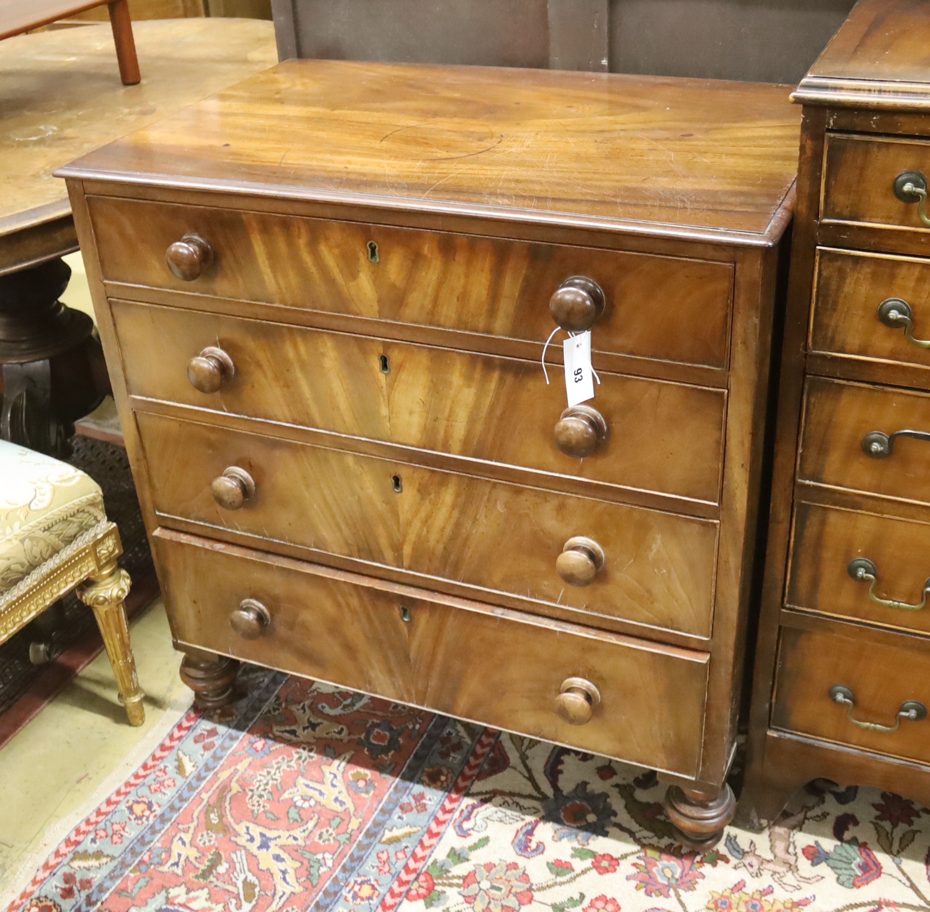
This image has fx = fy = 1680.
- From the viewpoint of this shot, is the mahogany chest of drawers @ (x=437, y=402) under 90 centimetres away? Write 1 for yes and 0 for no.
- 0
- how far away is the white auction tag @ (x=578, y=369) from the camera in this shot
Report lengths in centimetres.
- 205.7 centimetres
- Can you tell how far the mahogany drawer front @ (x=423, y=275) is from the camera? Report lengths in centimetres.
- 209.3 centimetres
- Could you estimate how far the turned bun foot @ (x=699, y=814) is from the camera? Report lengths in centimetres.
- 236.9 centimetres
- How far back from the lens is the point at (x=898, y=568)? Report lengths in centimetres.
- 211.8 centimetres
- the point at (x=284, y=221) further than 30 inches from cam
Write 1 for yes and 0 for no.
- 1
